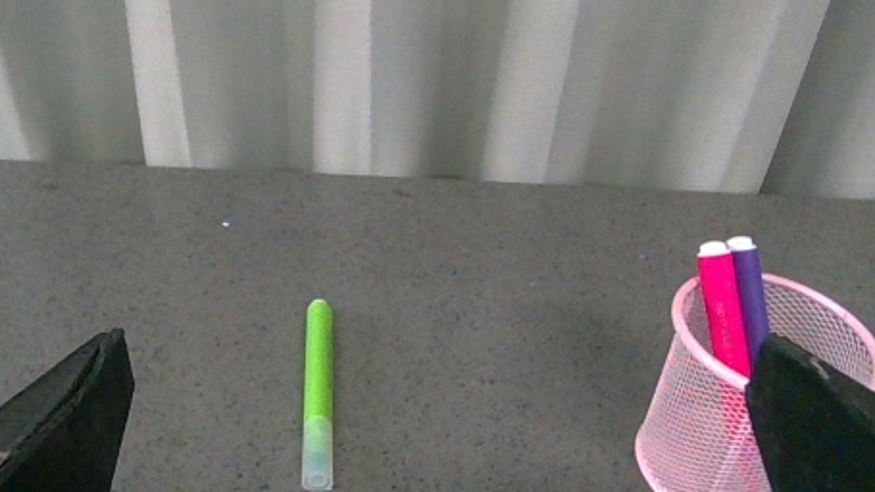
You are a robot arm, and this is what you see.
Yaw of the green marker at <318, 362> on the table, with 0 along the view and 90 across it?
11°

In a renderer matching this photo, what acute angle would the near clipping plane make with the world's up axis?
34°

